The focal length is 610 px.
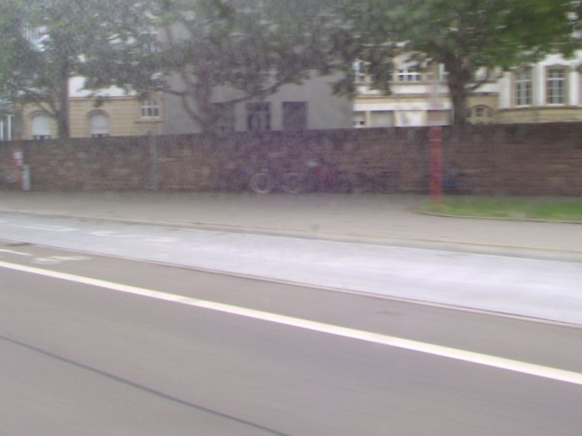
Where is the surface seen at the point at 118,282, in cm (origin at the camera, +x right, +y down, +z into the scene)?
(-237, 85, 855)

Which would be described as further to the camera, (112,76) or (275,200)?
(112,76)

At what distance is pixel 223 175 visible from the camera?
2307 cm

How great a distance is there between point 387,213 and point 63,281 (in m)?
8.33

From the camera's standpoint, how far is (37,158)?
27.7 meters

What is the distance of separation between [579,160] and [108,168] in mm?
18020

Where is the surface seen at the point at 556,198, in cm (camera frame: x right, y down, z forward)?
(810, -58, 1862)

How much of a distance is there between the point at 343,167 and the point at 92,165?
37.3ft

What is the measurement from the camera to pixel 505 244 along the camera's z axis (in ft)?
32.5

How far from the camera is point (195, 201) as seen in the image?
1957cm

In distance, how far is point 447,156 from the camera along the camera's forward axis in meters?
20.2

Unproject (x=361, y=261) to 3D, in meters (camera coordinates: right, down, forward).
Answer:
(1.12, 0.65, 9.76)

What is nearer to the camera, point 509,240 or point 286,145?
point 509,240

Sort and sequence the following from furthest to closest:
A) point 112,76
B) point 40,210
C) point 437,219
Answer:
1. point 112,76
2. point 40,210
3. point 437,219

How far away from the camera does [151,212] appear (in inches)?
653

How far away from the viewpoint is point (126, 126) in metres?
47.7

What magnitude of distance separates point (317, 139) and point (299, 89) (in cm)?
1246

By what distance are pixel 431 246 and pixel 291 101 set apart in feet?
79.1

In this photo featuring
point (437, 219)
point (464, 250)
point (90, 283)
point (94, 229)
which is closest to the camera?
point (90, 283)

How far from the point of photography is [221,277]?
8.98 m

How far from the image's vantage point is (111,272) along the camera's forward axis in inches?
370

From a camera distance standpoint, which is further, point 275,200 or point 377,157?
point 377,157

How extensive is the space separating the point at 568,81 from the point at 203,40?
3169cm
